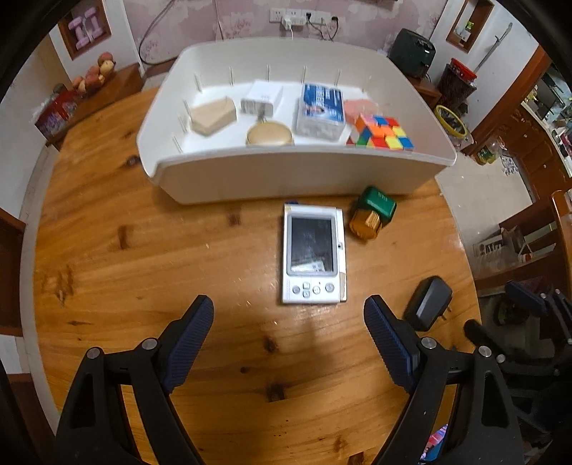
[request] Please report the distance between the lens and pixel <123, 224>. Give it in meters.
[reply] About 0.199 m
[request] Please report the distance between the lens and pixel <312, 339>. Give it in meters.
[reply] About 0.182 m
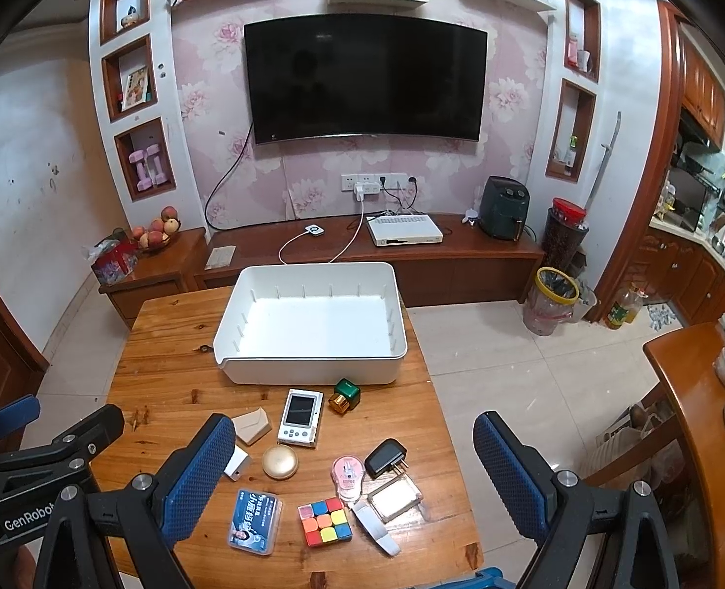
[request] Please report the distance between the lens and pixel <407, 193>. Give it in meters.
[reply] About 1.499 m
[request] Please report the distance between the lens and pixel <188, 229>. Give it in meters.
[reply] About 1.297 m
